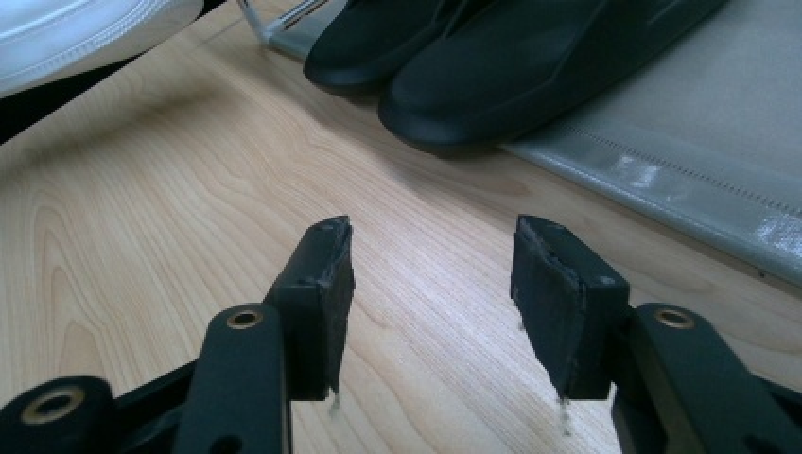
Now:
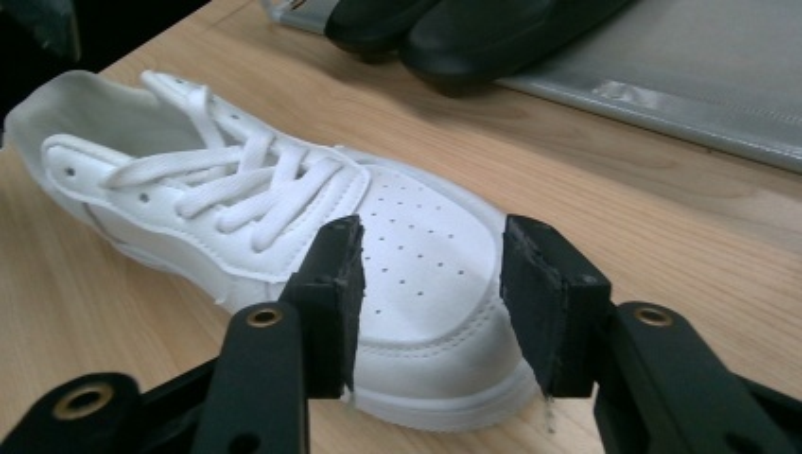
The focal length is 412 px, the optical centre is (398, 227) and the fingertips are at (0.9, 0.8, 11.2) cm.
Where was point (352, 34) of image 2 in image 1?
[330, 75]
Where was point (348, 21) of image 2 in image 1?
[329, 57]
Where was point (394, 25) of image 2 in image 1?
[377, 68]
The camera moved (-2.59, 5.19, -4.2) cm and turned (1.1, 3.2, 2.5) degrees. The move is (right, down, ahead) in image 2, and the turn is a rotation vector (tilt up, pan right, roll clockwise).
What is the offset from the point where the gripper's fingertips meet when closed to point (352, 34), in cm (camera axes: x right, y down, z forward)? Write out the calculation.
Match in image 1: (330, 75)
Lens distortion: small
Corrected for the turn = (330, 75) rotated by (-1.1, -3.2, -2.5) degrees = (300, 86)
Parallax in x = 300 - 352 = -52 px
Pixels from centre = 300 - 398 = -98 px
Depth = (focal length × move right - pixels from centre × move ahead) / parallax = (412 × (-2.59) - (-98) × (-4.2)) / (-52) = (-1067.08 - 411.6) / (-52) = -1478.68 / (-52) = 28.4 cm
Right of the camera = (x - centre x) × depth / focal length = (352 - 398) × 28.4 / 412 = -3.2 cm
Down from the camera = (y - centre y) × depth / focal length = (34 - 227) × 28.4 / 412 = -13.3 cm
Offset = (right, down, depth) - fingertips = (-3.2, -13.3, 28.4) - (0.9, 0.8, 11.2) = (-4.1, -14.1, 17.2) cm
Is that point where the fingertips would close? no
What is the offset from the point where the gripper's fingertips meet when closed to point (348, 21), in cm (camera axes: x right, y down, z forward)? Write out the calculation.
Match in image 1: (329, 57)
Lens distortion: small
Corrected for the turn = (329, 57) rotated by (-1.1, -3.2, -2.5) degrees = (298, 68)
Parallax in x = 298 - 348 = -50 px
Pixels from centre = 298 - 398 = -100 px
Depth = (focal length × move right - pixels from centre × move ahead) / parallax = (412 × (-2.59) - (-100) × (-4.2)) / (-50) = (-1067.08 - 420) / (-50) = -1487.08 / (-50) = 29.7 cm
Right of the camera = (x - centre x) × depth / focal length = (348 - 398) × 29.7 / 412 = -3.6 cm
Down from the camera = (y - centre y) × depth / focal length = (21 - 227) × 29.7 / 412 = -14.8 cm
Offset = (right, down, depth) - fingertips = (-3.6, -14.8, 29.7) - (0.9, 0.8, 11.2) = (-4.5, -15.6, 18.5) cm
Is that point where the fingertips would close? no
